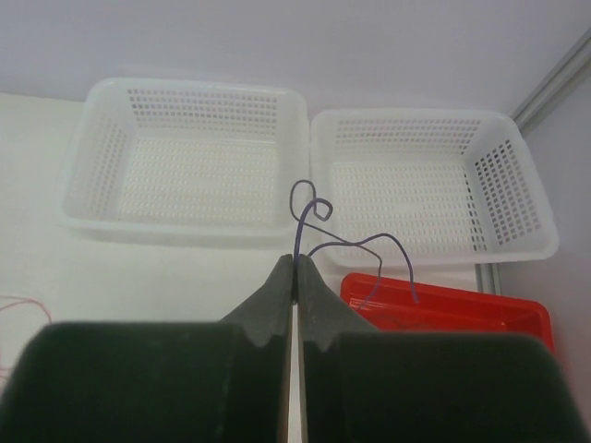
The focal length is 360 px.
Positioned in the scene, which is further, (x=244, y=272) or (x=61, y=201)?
(x=244, y=272)

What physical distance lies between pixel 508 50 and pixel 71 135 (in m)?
0.746

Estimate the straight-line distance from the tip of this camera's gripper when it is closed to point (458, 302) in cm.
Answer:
44.5

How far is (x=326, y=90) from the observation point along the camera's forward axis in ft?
2.001

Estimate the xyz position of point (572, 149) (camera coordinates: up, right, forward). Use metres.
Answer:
(0.106, 0.402, 0.526)

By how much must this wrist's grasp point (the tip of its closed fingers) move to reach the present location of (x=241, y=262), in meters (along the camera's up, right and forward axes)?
(-0.049, -0.093, 0.445)

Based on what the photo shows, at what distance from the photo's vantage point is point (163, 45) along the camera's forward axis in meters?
0.554

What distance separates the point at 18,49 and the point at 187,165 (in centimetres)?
32.6

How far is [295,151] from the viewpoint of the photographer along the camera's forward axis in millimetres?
579

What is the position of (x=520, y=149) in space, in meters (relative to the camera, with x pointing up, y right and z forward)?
(0.120, 0.367, 0.593)

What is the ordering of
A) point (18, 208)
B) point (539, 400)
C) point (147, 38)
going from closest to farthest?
1. point (539, 400)
2. point (147, 38)
3. point (18, 208)

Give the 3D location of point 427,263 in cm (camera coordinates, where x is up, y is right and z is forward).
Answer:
(-5.7, 17.5, 49.0)

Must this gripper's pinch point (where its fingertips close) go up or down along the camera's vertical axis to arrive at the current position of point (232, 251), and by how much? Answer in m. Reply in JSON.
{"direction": "down", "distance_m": 0.032}

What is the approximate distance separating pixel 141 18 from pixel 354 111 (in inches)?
13.59

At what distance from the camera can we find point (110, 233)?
0.587m

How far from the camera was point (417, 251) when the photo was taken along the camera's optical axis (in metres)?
0.603

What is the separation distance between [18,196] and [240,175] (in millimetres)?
380

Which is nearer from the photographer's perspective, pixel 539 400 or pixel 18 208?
pixel 539 400

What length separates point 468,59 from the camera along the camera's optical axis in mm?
532

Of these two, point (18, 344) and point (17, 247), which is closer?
point (18, 344)

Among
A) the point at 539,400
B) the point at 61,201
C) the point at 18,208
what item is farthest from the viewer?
the point at 18,208

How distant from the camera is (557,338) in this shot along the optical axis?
52.1 centimetres

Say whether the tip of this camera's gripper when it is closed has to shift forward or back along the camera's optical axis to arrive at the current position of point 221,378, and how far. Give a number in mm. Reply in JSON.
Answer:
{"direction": "back", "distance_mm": 118}

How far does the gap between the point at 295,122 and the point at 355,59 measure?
0.132 metres

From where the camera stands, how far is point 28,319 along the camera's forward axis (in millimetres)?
526

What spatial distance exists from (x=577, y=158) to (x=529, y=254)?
0.157 m

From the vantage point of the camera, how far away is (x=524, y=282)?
0.595m
